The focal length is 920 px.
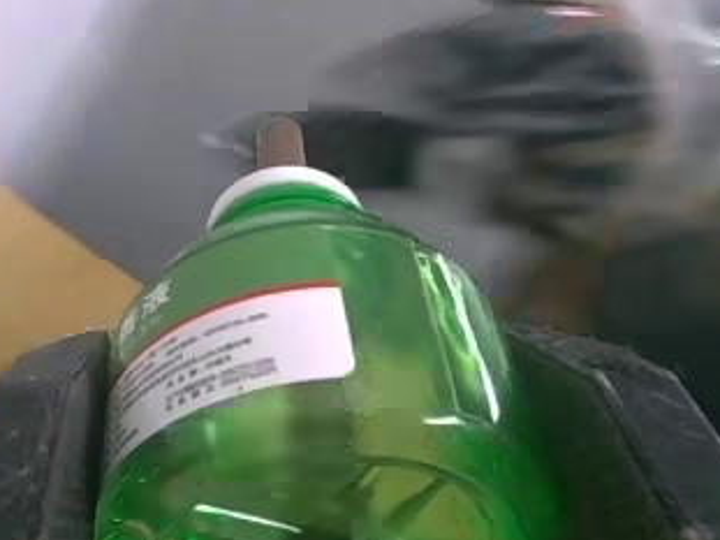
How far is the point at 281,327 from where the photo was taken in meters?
0.076

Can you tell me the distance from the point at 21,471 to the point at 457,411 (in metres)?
0.034

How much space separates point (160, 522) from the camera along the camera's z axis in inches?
2.97

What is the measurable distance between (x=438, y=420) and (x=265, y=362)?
0.047ft

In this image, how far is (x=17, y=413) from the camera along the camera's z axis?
7.4 centimetres

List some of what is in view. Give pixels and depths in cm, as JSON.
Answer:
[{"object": "green liquid bottle", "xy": [304, 480], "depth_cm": 7.3}]

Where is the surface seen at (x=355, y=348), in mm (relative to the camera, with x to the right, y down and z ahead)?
(-1, 6, 75)

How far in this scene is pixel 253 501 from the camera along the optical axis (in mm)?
74

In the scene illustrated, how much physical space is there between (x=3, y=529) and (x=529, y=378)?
0.049m

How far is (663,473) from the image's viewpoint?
0.070m

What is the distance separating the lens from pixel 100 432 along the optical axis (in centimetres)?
8.4

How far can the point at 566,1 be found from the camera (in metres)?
0.222

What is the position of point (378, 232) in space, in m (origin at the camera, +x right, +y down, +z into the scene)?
(0.001, -0.004, 0.089)

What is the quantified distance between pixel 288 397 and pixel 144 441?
0.042 ft

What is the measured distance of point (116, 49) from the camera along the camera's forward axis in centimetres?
68.2
